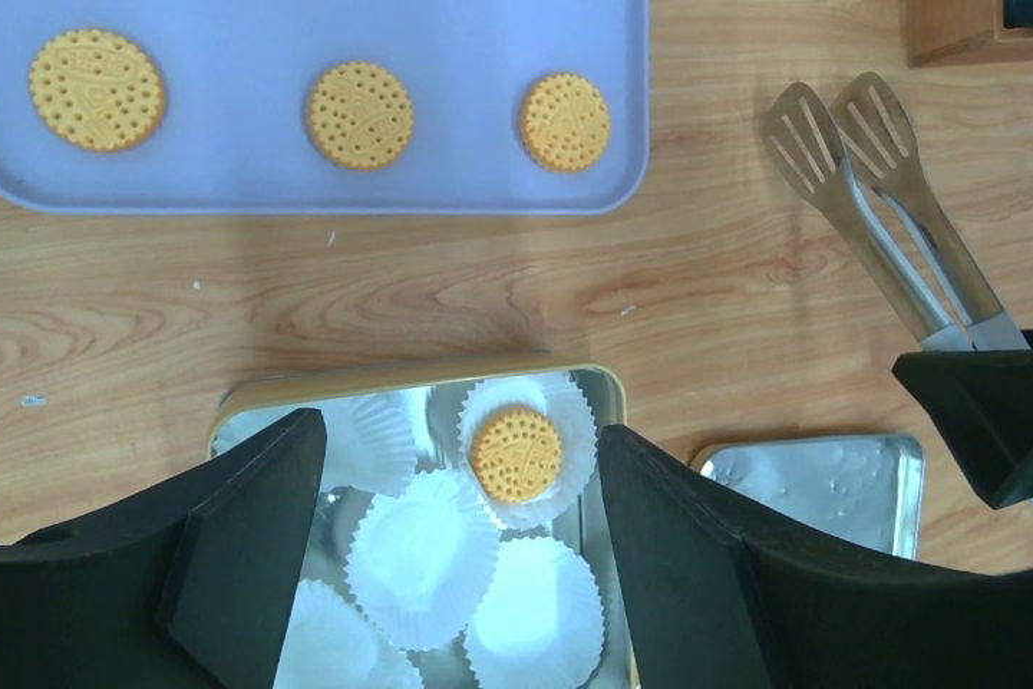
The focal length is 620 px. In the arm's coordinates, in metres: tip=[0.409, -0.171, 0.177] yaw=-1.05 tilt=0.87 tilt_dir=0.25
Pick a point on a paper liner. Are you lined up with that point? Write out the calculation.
Paper liner: pixel (426, 537)
Going straight down, the gripper lands at: (379, 383)
Gap right in the picture: about 0.027 m
Gap up in the picture: about -0.077 m
Picture right, in the arm's axes = (cos(yaw), sin(yaw)) = (cos(-1.05), sin(-1.05)) = (0.498, -0.867)
Picture up, in the arm's axes = (-sin(yaw), cos(yaw)) = (0.867, 0.498)
Move = gap right * picture right + gap up * picture up = 0.027 * (0.498, -0.867) + (-0.077) * (0.867, 0.498) = (-0.053, -0.062) m
Target = tip + move = (0.409, -0.171) + (-0.053, -0.062) = (0.356, -0.233) m
Distance to move = sqrt((-0.053)^2 + (-0.062)^2) = 0.082 m
Lined up (within 0.02 m)? 0.082 >= 0.02, so no
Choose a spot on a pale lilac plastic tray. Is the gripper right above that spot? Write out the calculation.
Pale lilac plastic tray: pixel (228, 158)
Going straight down, the gripper lands at: (379, 383)
Gap right in the picture: about -0.062 m
Gap up in the picture: about 0.097 m
Picture right, in the arm's axes = (cos(yaw), sin(yaw)) = (cos(-1.05), sin(-1.05)) = (0.498, -0.867)
Picture up, in the arm's axes = (-sin(yaw), cos(yaw)) = (0.867, 0.498)
Move = gap right * picture right + gap up * picture up = -0.062 * (0.498, -0.867) + 0.097 * (0.867, 0.498) = (0.053, 0.102) m
Target = tip + move = (0.409, -0.171) + (0.053, 0.102) = (0.462, -0.069) m
Distance to move = sqrt(0.053^2 + 0.102^2) = 0.115 m
Lined up (within 0.02 m)? 0.115 >= 0.02, so no
